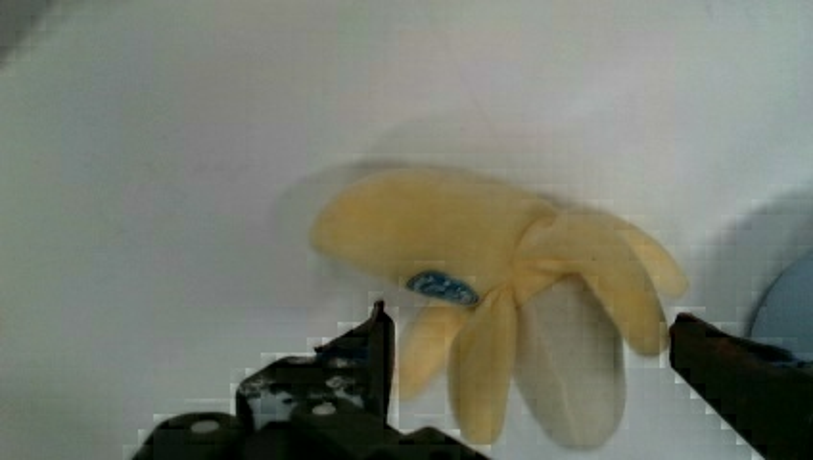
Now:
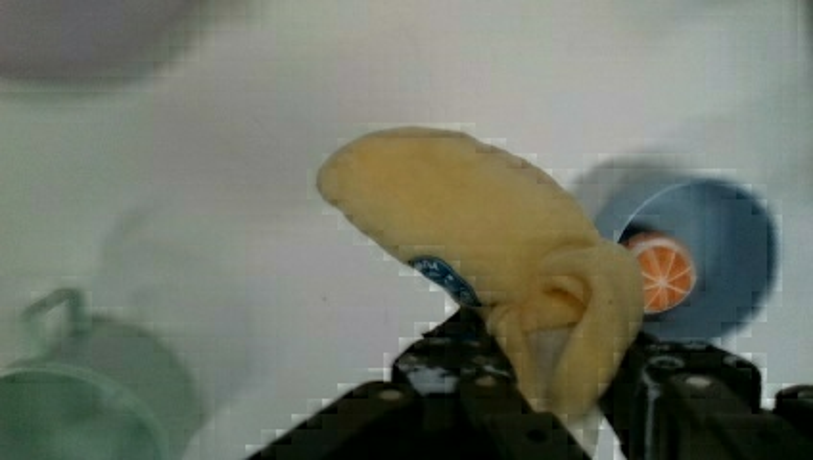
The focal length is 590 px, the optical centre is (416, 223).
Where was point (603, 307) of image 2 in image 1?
moved
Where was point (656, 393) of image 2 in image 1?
on the gripper
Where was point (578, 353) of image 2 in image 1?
moved
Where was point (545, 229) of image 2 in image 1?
moved
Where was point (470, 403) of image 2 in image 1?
on the gripper
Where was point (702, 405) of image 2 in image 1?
on the gripper
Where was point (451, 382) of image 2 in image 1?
on the gripper
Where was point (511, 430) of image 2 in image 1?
on the gripper
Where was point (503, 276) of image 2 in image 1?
moved
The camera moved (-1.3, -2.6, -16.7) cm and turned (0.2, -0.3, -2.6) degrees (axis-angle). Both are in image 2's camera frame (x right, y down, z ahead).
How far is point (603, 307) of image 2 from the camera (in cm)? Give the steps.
Match in image 1: it moved, so can't triangulate
Depth ≈ 15.5 cm
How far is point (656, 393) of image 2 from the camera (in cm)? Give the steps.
Match in image 1: it moves with the camera, so can't triangulate
Depth ≈ 12.3 cm
